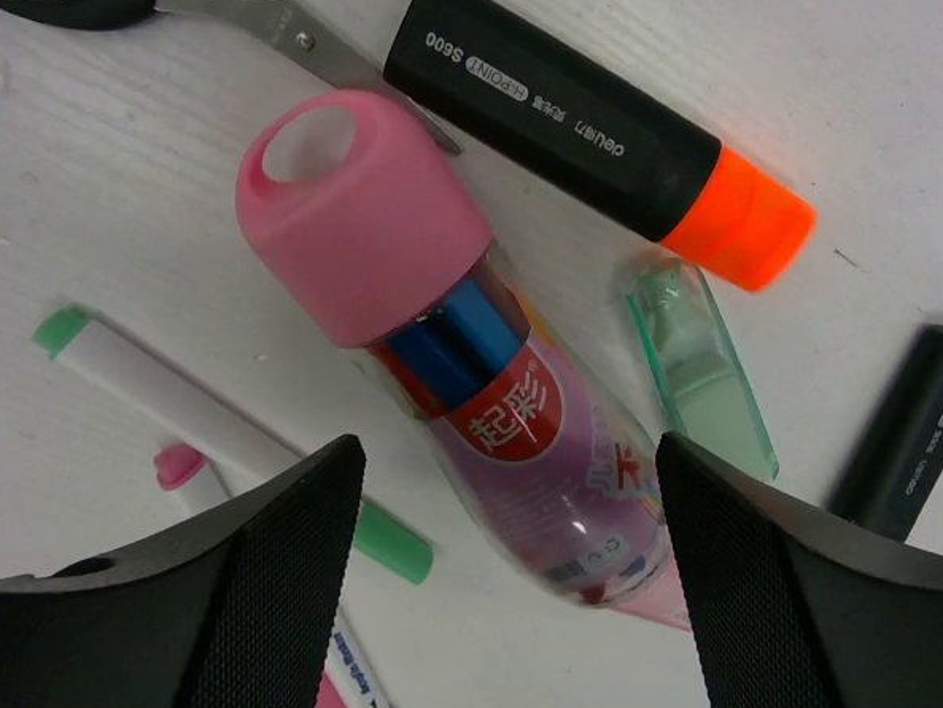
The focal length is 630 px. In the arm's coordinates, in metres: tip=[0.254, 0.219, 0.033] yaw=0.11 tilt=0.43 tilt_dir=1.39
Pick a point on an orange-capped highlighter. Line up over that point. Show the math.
Orange-capped highlighter: at (582, 118)
Where the gripper would land: (509, 433)
Error right in the picture ≈ 0.018 m
Error up in the picture ≈ 0.069 m
Picture right, in the arm's axes = (cos(yaw), sin(yaw)) = (cos(0.11), sin(0.11)) = (0.994, 0.110)
Picture up, in the arm's axes = (-sin(yaw), cos(yaw)) = (-0.110, 0.994)
Move = error right · picture right + error up · picture up = 0.018 · (0.994, 0.110) + 0.069 · (-0.110, 0.994) = (0.010, 0.071) m
Target = tip + move = (0.254, 0.219) + (0.010, 0.071) = (0.264, 0.290) m
Length of the move = √(0.010² + 0.071²) = 0.072 m
Lined up before the move (within 0.02 m)? 0.072 ≥ 0.02, so no
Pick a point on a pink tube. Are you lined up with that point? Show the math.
Pink tube: at (471, 365)
Where the gripper would land: (509, 433)
Error right in the picture ≈ -0.009 m
Error up in the picture ≈ 0.026 m
Picture right, in the arm's axes = (cos(yaw), sin(yaw)) = (cos(0.11), sin(0.11)) = (0.994, 0.110)
Picture up, in the arm's axes = (-sin(yaw), cos(yaw)) = (-0.110, 0.994)
Move = error right · picture right + error up · picture up = -0.009 · (0.994, 0.110) + 0.026 · (-0.110, 0.994) = (-0.012, 0.025) m
Target = tip + move = (0.254, 0.219) + (-0.012, 0.025) = (0.242, 0.244) m
Length of the move = √((-0.012)² + 0.025²) = 0.028 m
Lined up (within 0.02 m)? 0.028 ≥ 0.02, so no
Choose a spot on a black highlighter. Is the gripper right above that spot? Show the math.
Black highlighter: at (916, 428)
Where the gripper would land: (509, 433)
Error right in the picture ≈ 0.127 m
Error up in the picture ≈ -0.021 m
Picture right, in the arm's axes = (cos(yaw), sin(yaw)) = (cos(0.11), sin(0.11)) = (0.994, 0.110)
Picture up, in the arm's axes = (-sin(yaw), cos(yaw)) = (-0.110, 0.994)
Move = error right · picture right + error up · picture up = 0.127 · (0.994, 0.110) + (-0.021) · (-0.110, 0.994) = (0.129, -0.007) m
Target = tip + move = (0.254, 0.219) + (0.129, -0.007) = (0.383, 0.212) m
Length of the move = √(0.129² + (-0.007)²) = 0.129 m
Lined up (within 0.02 m)? 0.129 ≥ 0.02, so no
